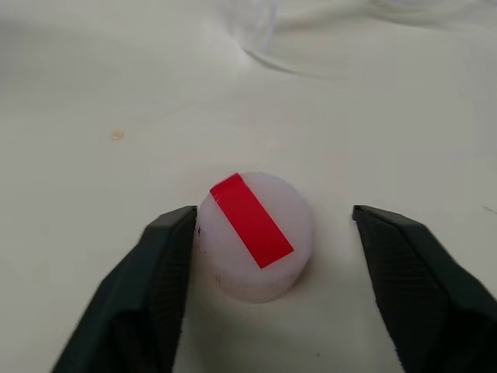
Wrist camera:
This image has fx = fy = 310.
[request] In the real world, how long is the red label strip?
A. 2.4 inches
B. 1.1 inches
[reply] B.
